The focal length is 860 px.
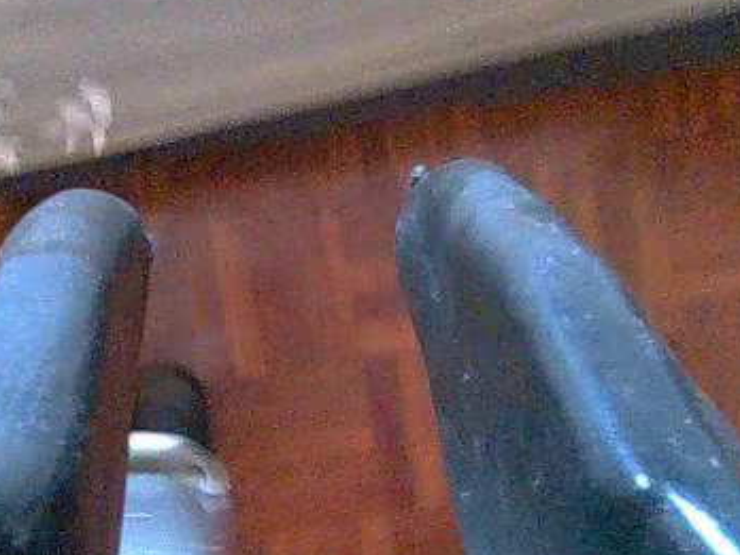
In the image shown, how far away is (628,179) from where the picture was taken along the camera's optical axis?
0.71m

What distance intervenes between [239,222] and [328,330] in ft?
0.36

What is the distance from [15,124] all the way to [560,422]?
0.36 metres

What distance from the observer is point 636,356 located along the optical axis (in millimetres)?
66

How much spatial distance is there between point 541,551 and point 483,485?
11 mm

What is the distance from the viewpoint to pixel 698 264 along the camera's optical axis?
2.364 ft

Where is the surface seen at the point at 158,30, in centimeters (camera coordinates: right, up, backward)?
(-8.2, 9.5, -32.7)

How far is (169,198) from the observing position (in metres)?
0.65

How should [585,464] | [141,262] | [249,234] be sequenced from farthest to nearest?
[249,234] → [141,262] → [585,464]

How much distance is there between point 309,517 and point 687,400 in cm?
64.0

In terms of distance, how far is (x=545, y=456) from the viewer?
2.58 inches

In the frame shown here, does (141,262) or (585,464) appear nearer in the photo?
(585,464)

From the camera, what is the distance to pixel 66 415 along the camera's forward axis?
6.0 cm

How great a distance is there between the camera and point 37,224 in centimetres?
8.0

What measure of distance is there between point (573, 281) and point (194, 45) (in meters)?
0.30

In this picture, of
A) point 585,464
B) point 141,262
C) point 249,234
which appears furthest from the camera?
point 249,234

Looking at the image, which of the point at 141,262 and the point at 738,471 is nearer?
the point at 738,471

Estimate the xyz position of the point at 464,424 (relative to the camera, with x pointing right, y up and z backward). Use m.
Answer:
(0.009, -0.014, -0.082)

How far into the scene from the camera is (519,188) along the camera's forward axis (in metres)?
0.09

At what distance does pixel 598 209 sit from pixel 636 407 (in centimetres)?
66.4

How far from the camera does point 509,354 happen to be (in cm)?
7.1

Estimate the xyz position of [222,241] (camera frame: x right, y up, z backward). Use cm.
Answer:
(-11.6, 2.8, -65.9)
